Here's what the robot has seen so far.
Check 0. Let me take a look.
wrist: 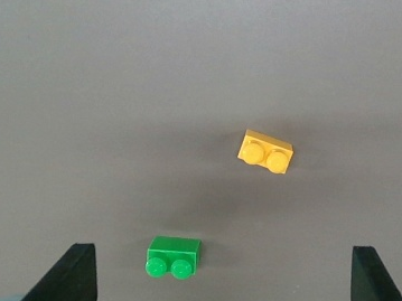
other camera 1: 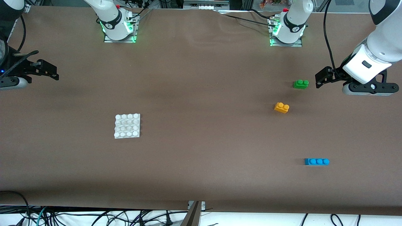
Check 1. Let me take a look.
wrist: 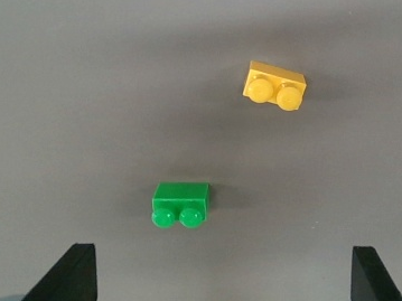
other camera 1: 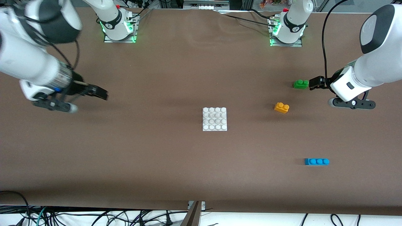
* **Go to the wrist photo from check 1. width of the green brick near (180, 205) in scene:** 6cm
